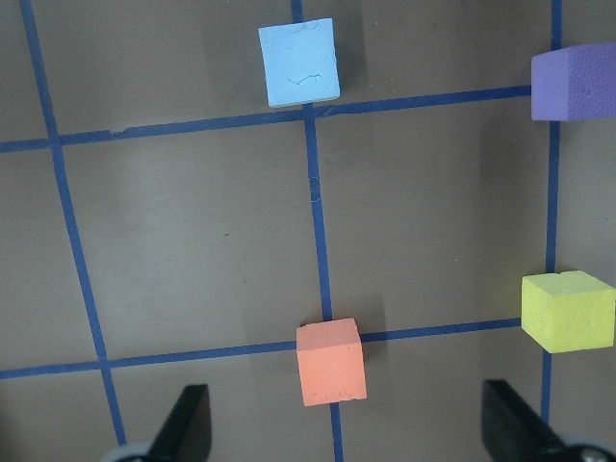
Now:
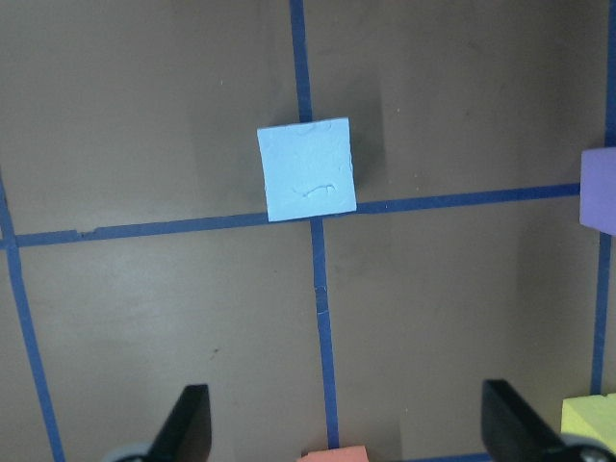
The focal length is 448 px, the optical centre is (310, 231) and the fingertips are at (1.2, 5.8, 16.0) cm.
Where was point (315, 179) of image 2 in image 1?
[306, 70]
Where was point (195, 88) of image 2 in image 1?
[207, 6]
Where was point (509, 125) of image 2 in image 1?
[470, 35]
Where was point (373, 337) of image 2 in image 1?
[359, 222]
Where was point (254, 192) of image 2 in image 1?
[257, 95]
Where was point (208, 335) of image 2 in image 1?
[220, 221]
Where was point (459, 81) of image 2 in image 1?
out of view
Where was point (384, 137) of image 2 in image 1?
[364, 46]
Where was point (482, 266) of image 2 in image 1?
[450, 158]
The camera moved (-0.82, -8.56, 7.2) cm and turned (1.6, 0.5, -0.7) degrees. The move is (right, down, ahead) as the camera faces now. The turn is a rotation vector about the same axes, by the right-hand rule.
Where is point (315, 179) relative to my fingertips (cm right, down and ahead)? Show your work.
In image 1: (306, 70)
Lens distortion: small
Without the rotation = (306, 70) rotated by (-1.6, -0.5, 0.7) degrees = (304, 84)
Shift in y = 84 − 179 = -95 px
Pixels from centre = 84 − 231 = -147 px
Depth = (focal length × move down − pixels from centre × move ahead) / shift = (448 × (-8.56) − (-147) × 7.2) / (-95) = (-3834.88 − (-1058.4)) / (-95) = -2776.48 / (-95) = 29.2 cm
Right of the camera = (x − centre x) × depth / focal length = (315 − 310) × 29.2 / 448 = 0.3 cm
Down from the camera = (y − centre y) × depth / focal length = (179 − 231) × 29.2 / 448 = -3.4 cm
Offset = (right, down, depth) − fingertips = (0.3, -3.4, 29.2) − (1.2, 5.8, 16.0) = (-0.9, -9.2, 13.2) cm
Would closing now pinch that exact spot? no
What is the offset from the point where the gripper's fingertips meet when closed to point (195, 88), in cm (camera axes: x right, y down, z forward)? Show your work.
In image 1: (207, 6)
Lens distortion: small
Without the rotation = (207, 6) rotated by (-1.6, -0.5, 0.7) degrees = (207, 20)
Shift in y = 20 − 88 = -68 px
Pixels from centre = 20 − 231 = -211 px
Depth = (focal length × move down − pixels from centre × move ahead) / shift = (448 × (-8.56) − (-211) × 7.2) / (-68) = (-3834.88 − (-1519.2)) / (-68) = -2315.68 / (-68) = 34.1 cm
Right of the camera = (x − centre x) × depth / focal length = (195 − 310) × 34.1 / 448 = -8.8 cm
Down from the camera = (y − centre y) × depth / focal length = (88 − 231) × 34.1 / 448 = -10.9 cm
Offset = (right, down, depth) − fingertips = (-8.8, -10.9, 34.1) − (1.2, 5.8, 16.0) = (-10.0, -16.7, 18.1) cm
Would closing now pinch that exact spot? no
